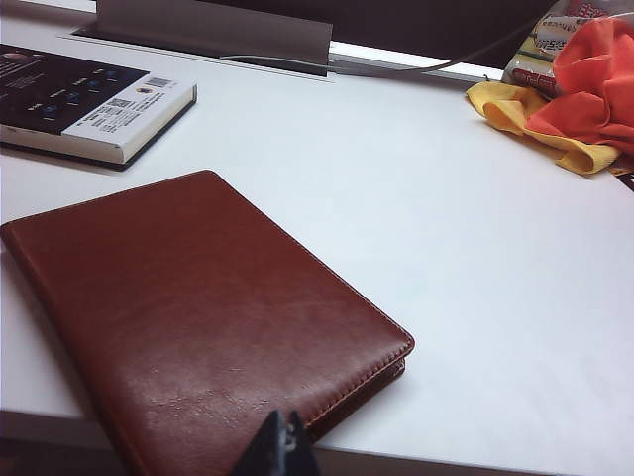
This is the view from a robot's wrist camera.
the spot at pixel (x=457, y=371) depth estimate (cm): 26.6
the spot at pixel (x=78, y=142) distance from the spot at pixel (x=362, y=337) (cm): 28.9
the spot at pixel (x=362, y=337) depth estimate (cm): 24.5
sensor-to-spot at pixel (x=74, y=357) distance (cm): 21.3
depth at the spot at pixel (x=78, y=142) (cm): 37.3
